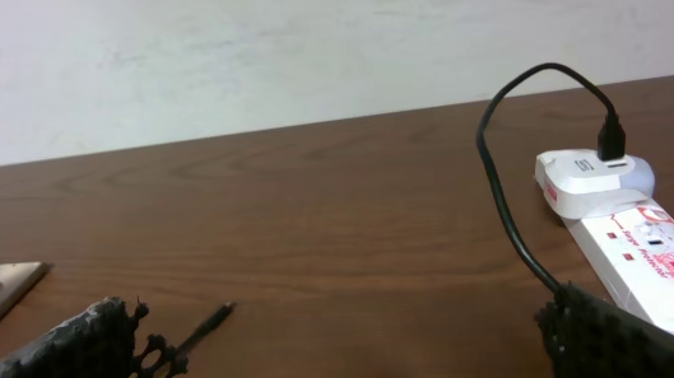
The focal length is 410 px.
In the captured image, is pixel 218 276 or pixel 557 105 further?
pixel 557 105

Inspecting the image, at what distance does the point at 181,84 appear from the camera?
60.7 cm

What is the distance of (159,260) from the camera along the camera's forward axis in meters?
0.409

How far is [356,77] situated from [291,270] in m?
0.324

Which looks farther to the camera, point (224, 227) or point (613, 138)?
point (224, 227)

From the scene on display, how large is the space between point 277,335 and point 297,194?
0.624ft

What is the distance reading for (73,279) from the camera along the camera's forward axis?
0.408 metres

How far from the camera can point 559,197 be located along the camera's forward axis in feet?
1.069

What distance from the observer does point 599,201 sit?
308mm

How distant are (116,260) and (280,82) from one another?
32.1 cm

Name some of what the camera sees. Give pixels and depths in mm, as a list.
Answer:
- white adapter (590, 175): 310 mm

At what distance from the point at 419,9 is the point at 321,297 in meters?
0.393

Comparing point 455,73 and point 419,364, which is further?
point 455,73

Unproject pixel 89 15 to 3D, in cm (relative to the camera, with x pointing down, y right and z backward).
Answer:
(-24.4, -34.8, -56.5)

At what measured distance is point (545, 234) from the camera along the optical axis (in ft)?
1.113

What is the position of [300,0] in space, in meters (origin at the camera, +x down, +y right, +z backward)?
(-0.247, -0.048, -0.533)

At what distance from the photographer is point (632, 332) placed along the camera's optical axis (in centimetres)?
7.0

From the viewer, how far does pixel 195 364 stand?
0.296 meters
